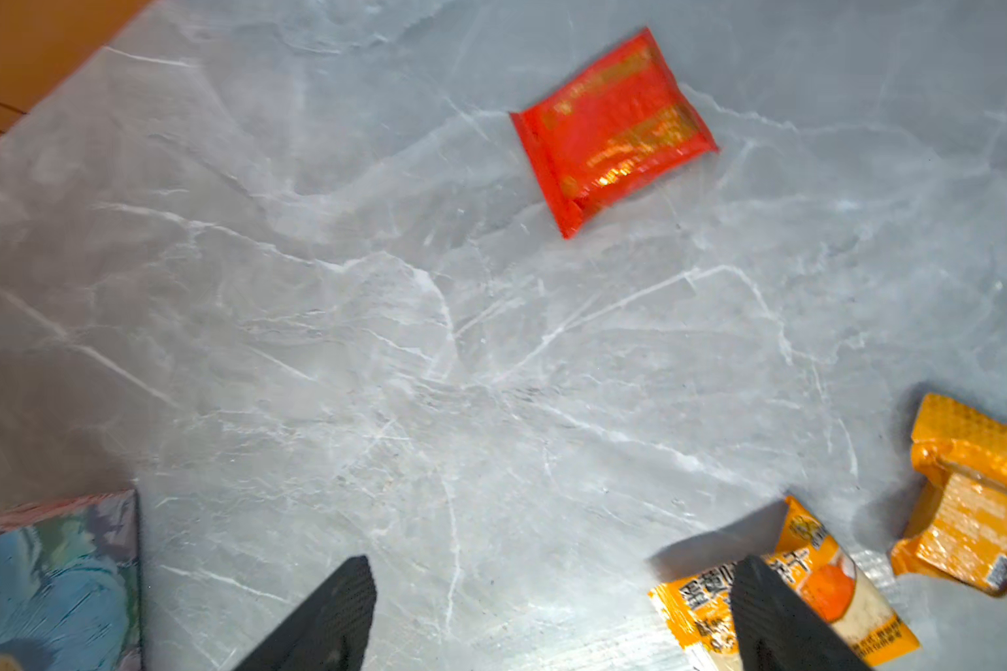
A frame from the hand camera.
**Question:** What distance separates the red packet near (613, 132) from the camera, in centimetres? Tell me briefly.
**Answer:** Relative to the camera, the red packet near (613, 132) sits at a depth of 24.7 centimetres.

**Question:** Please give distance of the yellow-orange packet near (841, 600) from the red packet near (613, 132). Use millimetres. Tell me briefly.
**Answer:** distance from the yellow-orange packet near (841, 600) to the red packet near (613, 132) is roughly 246 millimetres

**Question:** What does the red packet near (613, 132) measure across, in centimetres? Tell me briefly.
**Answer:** The real width of the red packet near (613, 132) is roughly 9.1 centimetres.

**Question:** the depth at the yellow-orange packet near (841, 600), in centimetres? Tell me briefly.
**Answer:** The camera sees the yellow-orange packet near (841, 600) at a depth of 20.4 centimetres.

